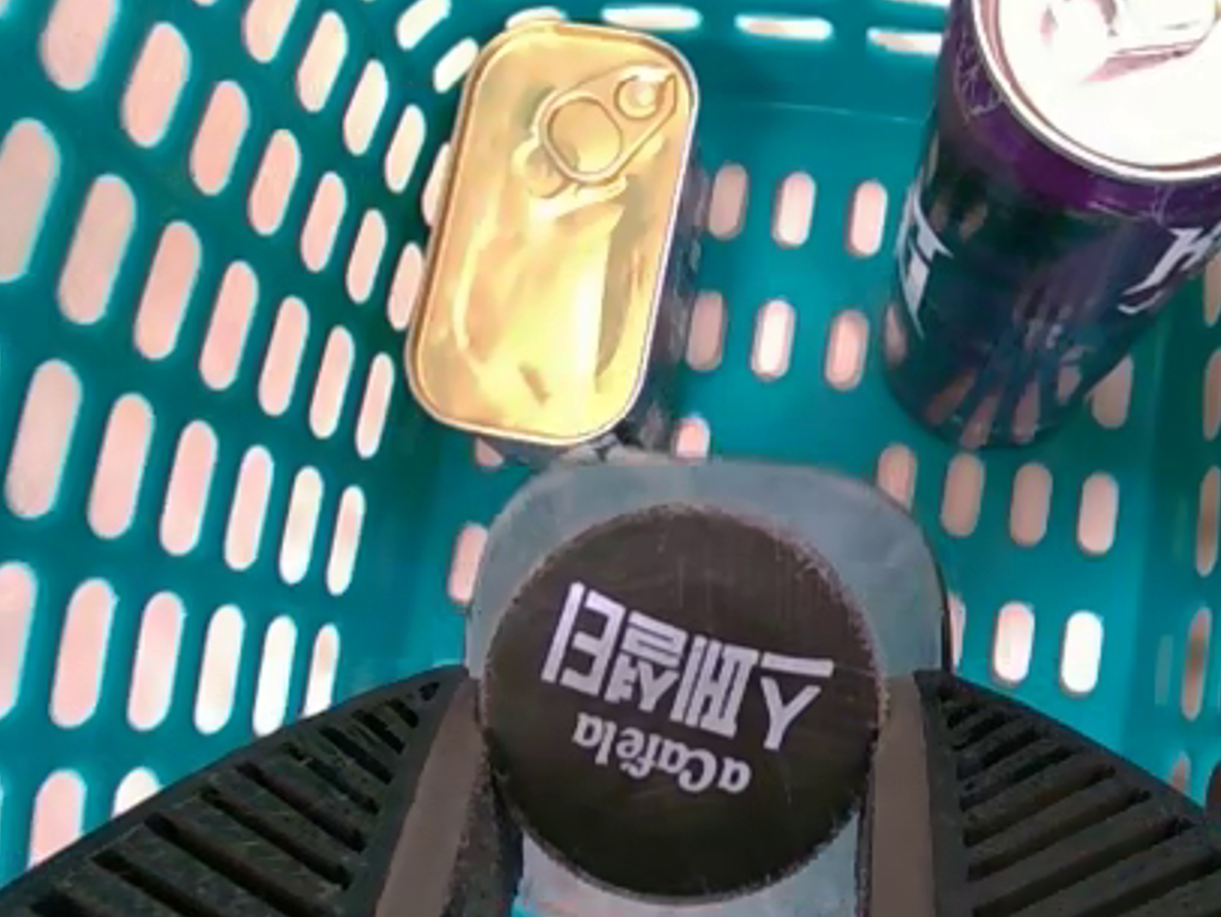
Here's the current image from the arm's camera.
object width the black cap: 3.8 cm.
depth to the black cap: 11.3 cm.
